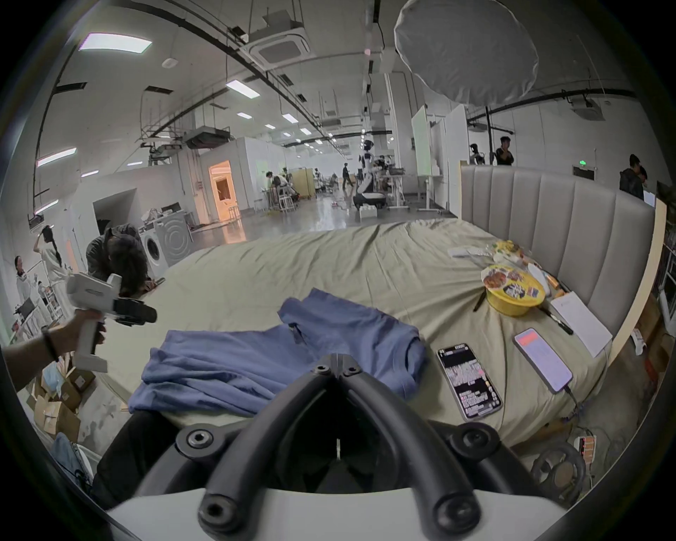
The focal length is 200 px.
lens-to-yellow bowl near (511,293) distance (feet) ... 1.2
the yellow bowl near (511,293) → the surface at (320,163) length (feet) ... 24.4
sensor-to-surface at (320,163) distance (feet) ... 21.6
